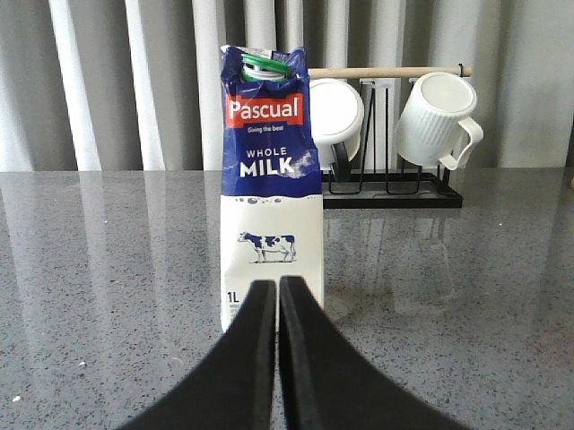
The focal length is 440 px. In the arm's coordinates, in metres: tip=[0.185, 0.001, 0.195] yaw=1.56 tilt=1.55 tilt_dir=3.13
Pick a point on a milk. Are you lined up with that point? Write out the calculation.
Milk: pixel (271, 179)
Going straight down, the gripper lands: below the picture
Gap right in the picture ≈ -0.008 m
Gap up in the picture ≈ 0.169 m
Picture right, in the arm's axes = (cos(yaw), sin(yaw)) = (cos(1.56), sin(1.56)) = (0.011, 1.000)
Picture up, in the arm's axes = (-sin(yaw), cos(yaw)) = (-1.000, 0.011)
Move = gap right × picture right + gap up × picture up = -0.008 × (0.011, 1.000) + 0.169 × (-1.000, 0.011) = (-0.169, -0.006) m
New position = tip + move = (0.185, 0.001) + (-0.169, -0.006) = (0.016, -0.005) m
Length of the move = √((-0.169)² + (-0.006)²) = 0.169 m
Lined up (within 0.02 m)? 0.169 ≥ 0.02, so no
